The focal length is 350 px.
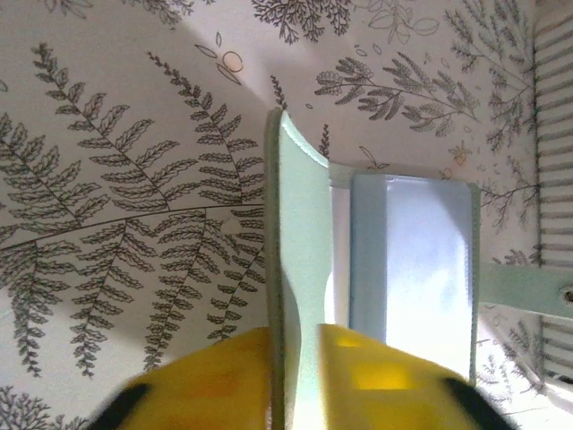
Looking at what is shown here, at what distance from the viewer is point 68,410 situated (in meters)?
0.10

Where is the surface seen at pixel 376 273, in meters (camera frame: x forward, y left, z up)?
(0.136, -0.034, -0.023)

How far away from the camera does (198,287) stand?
114 millimetres

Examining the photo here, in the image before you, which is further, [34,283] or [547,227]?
[547,227]

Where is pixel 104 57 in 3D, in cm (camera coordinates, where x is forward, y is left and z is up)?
(10.3, 5.5, 4.7)

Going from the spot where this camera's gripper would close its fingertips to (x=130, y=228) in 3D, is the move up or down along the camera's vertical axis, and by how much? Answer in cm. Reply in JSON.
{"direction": "up", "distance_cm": 3.0}

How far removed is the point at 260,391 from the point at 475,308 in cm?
14.6

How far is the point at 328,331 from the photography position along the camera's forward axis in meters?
0.09

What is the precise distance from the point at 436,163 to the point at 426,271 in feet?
0.20

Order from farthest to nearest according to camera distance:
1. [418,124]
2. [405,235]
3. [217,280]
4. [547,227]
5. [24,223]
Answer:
[547,227] > [418,124] > [405,235] > [217,280] > [24,223]

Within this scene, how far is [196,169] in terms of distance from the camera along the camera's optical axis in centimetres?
11.5

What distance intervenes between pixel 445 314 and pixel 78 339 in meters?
0.14

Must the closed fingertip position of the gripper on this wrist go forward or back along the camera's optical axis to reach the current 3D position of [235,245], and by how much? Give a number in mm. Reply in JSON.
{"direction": "forward", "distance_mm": 27}

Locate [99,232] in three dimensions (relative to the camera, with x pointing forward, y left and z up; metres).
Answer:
(0.101, 0.055, -0.005)

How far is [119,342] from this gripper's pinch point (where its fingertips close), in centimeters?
5.3

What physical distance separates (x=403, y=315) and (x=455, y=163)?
89mm

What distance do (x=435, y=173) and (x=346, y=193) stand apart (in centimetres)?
6.1

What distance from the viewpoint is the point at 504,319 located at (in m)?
0.20

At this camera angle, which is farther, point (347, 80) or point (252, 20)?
point (347, 80)

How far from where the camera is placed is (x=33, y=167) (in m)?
0.09

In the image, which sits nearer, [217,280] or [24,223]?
[24,223]

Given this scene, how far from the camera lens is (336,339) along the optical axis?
8.1cm

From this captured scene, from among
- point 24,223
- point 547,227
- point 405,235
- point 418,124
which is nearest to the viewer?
point 24,223

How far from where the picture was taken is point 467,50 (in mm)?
190

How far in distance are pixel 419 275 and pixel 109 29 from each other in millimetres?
141

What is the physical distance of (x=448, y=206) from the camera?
153mm

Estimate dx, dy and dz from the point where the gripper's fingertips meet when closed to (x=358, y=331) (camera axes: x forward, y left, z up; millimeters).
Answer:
(42, -25, -11)
